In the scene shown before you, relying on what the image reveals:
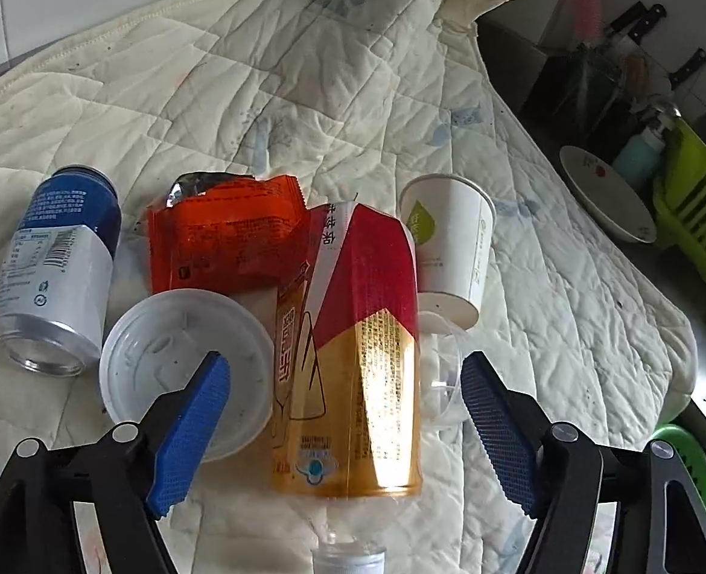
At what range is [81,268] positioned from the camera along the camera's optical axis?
0.146 metres

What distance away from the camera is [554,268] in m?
0.310

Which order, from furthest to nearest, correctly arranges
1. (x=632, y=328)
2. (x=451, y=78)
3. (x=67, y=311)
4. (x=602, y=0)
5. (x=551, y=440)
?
(x=602, y=0)
(x=451, y=78)
(x=632, y=328)
(x=67, y=311)
(x=551, y=440)

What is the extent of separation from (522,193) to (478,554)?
332 mm

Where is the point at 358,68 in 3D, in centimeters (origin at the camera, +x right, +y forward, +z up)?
(0.5, 25.8, 17.2)

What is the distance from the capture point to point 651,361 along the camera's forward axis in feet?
0.905

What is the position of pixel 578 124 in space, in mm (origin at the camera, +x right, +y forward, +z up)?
(408, 530, 282)

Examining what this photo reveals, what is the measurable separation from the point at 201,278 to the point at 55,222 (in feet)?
0.309

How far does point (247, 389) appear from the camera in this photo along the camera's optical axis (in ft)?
0.621

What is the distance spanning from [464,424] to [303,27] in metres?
0.319

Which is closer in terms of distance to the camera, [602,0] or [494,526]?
[494,526]

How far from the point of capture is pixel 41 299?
12.2cm

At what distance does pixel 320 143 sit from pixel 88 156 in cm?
18.9

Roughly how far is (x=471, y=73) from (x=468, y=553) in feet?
1.458

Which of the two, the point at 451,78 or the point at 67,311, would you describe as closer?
the point at 67,311

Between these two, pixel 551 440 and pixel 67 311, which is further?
pixel 67 311

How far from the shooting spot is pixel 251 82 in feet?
0.855

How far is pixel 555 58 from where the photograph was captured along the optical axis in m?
0.462

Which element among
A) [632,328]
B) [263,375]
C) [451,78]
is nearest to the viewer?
[263,375]

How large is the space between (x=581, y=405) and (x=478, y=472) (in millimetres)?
108

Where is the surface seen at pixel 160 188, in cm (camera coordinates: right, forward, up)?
(-14.1, 23.9, 7.0)

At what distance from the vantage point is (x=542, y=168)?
372 mm

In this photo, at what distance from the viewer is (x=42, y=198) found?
0.487 ft
